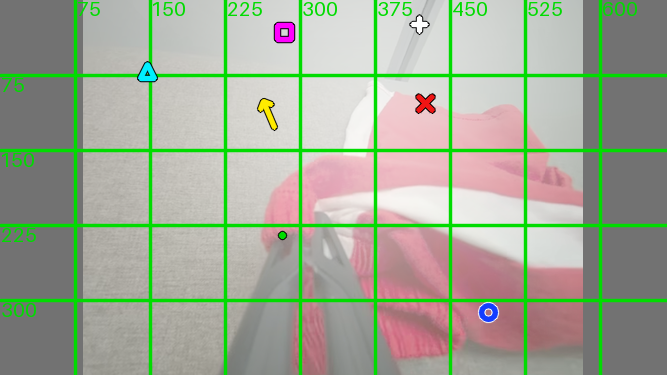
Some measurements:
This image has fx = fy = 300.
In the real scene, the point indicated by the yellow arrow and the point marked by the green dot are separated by 19.9 centimeters, point to point.
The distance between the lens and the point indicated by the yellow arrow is 26.1 centimeters.
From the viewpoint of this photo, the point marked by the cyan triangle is 26.7 centimeters away.
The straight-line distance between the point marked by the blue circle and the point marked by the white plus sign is 65.2 centimeters.
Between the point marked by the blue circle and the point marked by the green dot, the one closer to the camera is the point marked by the green dot.
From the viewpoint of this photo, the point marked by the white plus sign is 63.5 centimeters away.
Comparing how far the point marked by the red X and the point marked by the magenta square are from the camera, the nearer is the point marked by the red X.
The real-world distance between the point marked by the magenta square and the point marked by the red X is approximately 38.8 centimeters.
